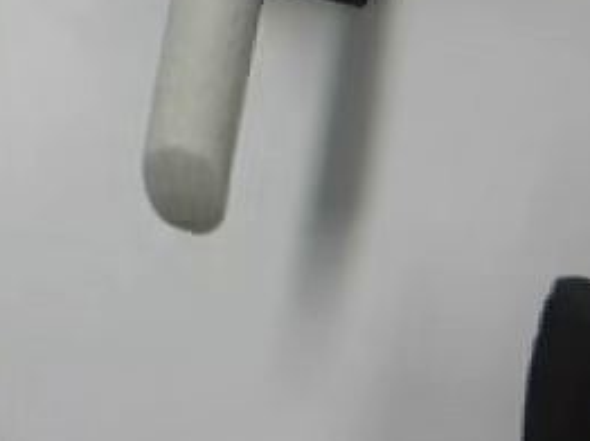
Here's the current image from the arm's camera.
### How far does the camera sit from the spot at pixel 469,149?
37.8 centimetres

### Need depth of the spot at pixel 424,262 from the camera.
37.9 centimetres

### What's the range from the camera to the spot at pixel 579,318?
11.0 centimetres

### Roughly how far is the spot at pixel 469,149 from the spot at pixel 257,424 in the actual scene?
11.8 centimetres

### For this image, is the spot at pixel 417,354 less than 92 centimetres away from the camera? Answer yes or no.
Yes

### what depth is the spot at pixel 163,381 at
37.9 centimetres

